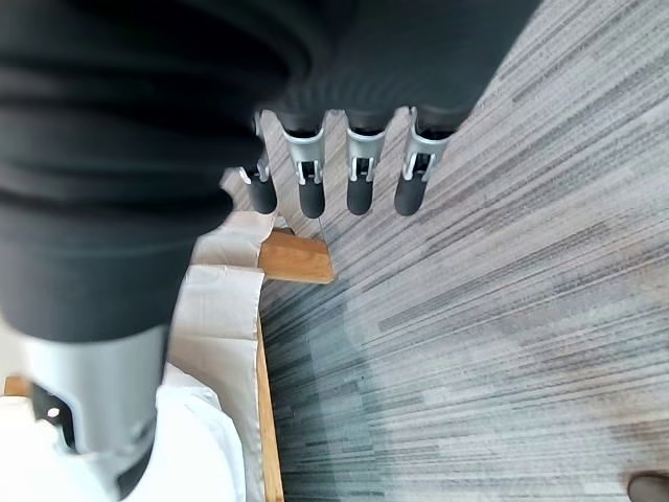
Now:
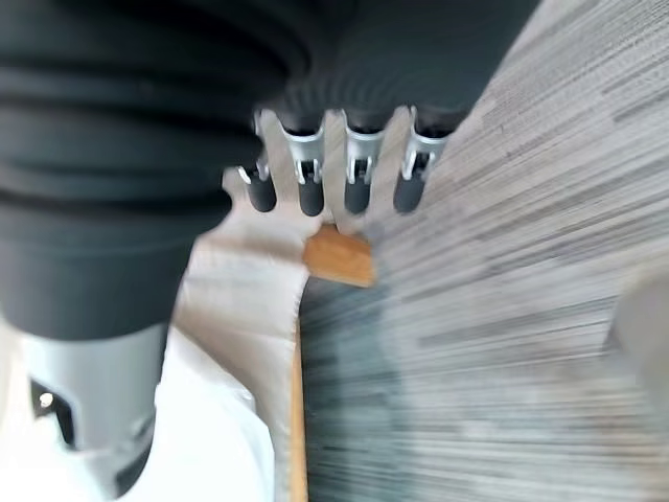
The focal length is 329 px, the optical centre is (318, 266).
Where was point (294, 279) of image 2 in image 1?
[252, 283]
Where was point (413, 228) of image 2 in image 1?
[362, 222]
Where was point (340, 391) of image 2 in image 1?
[315, 387]
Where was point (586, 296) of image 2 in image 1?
[509, 258]
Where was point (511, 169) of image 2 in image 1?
hidden
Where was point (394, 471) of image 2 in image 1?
[371, 451]
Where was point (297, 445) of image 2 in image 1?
[267, 436]
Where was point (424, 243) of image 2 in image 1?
[371, 233]
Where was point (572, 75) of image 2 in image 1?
hidden
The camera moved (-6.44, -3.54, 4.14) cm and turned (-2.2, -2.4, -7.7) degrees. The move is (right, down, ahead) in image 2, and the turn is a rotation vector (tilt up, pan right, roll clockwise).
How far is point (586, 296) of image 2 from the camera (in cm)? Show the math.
Match in image 1: (509, 258)
Lens distortion: small
With the camera's turn undone = (509, 258) rotated by (2.2, 2.4, 7.7) degrees = (528, 272)
Shift in x = 528 - 586 = -58 px
Pixels from centre = 528 - 318 = 210 px
Depth = (focal length * move right - pixels from centre * move ahead) / shift = (329 * (-6.44) - 210 * 4.14) / (-58) = (-2118.76 - 869.4) / (-58) = -2988.16 / (-58) = 51.5 cm
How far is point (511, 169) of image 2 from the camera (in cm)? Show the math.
Match in image 1: hidden, so can't triangulate
Depth ≈ 61.1 cm
